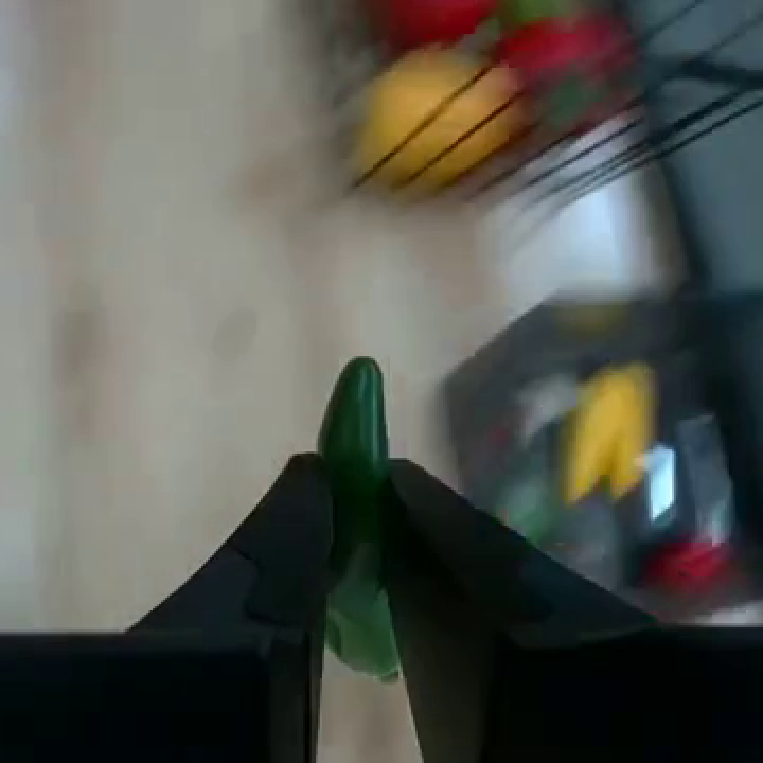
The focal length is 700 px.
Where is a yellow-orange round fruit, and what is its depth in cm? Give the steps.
Position in the image: (424, 98)
Edge pixels: (429, 187), (458, 55)
Apparent size = √((458 − 429)² + (187 − 55)²) = 135 px
Actual size ≈ 6.2 cm
Distance = focal length × actual size ÷ apparent size = 700 × 6.2 ÷ 135 = 32.1 cm
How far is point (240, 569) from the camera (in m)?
0.070
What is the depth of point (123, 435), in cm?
27.5
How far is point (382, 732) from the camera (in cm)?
28.1
